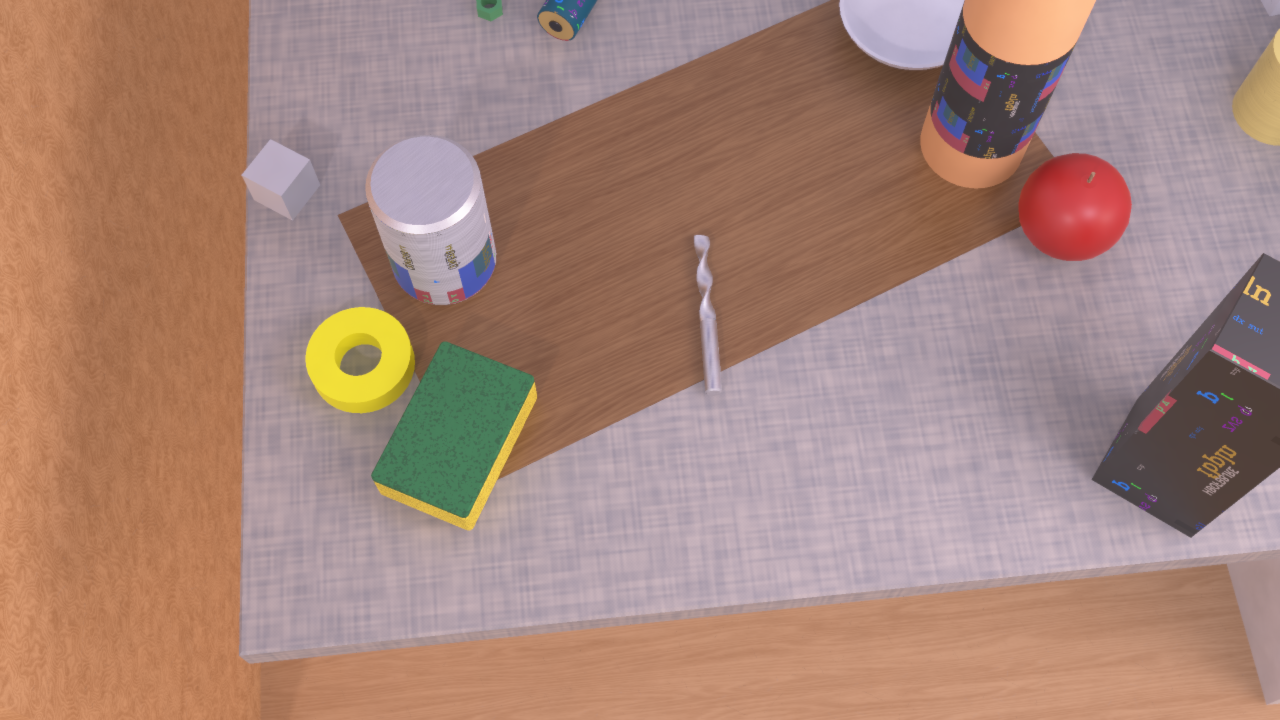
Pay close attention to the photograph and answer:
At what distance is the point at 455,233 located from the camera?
2.897ft

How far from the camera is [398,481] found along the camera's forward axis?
0.880 m

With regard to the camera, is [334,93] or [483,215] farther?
[334,93]

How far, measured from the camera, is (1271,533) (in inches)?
35.43

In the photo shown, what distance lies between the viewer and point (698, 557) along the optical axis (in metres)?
0.895

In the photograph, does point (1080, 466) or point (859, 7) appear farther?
point (859, 7)

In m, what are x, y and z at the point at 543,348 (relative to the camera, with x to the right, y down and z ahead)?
(-0.067, -0.008, 0.954)

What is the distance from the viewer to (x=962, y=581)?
89.0 centimetres

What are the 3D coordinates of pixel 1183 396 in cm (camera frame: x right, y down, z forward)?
(30.5, 2.0, 77.2)

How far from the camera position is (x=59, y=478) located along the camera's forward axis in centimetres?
102.2

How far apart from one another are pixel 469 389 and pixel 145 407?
0.468 meters

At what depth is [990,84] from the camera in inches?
35.21

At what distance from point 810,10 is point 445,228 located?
37.4cm

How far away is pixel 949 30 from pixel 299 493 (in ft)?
1.943

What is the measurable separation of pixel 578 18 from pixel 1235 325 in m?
0.534

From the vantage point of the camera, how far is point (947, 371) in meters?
0.947

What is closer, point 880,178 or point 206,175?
point 880,178
